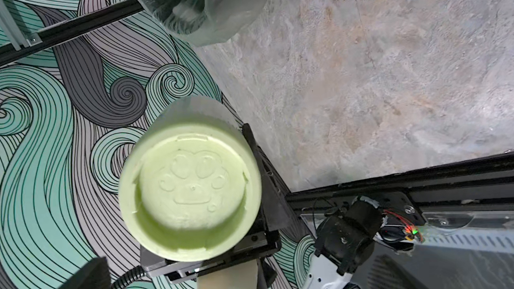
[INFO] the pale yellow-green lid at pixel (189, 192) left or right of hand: left
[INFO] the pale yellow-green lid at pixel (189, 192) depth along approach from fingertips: 5.6 centimetres
